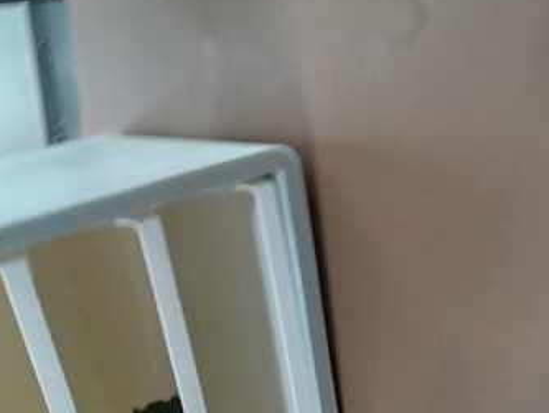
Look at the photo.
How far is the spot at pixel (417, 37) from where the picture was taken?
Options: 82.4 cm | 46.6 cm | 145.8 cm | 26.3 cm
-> 26.3 cm
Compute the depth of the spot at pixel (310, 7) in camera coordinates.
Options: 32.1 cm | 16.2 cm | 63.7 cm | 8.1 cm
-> 32.1 cm
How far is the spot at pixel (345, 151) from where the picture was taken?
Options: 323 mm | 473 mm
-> 323 mm
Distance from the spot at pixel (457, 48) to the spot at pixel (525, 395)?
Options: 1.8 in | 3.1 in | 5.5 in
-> 5.5 in
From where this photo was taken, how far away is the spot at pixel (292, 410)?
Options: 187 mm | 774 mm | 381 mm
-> 381 mm
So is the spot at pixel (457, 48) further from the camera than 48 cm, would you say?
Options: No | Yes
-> No
